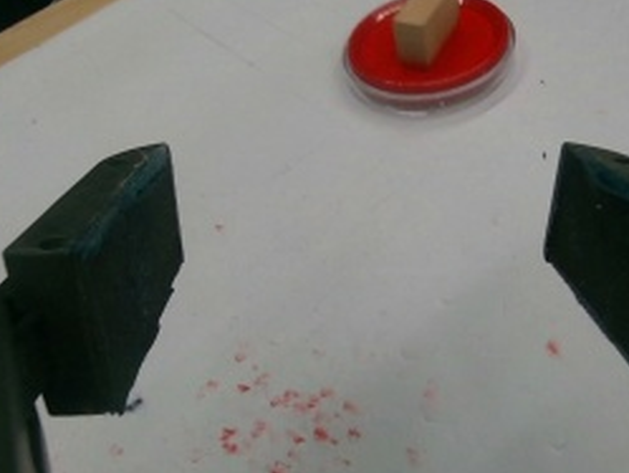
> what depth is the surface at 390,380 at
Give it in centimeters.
17.5 cm
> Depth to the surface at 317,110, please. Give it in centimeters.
26.1 cm
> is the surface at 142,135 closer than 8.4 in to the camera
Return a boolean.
false
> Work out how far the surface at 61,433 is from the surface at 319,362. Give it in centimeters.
9.1 cm
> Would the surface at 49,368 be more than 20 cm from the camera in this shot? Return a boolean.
false
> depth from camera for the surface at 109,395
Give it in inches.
3.2 in
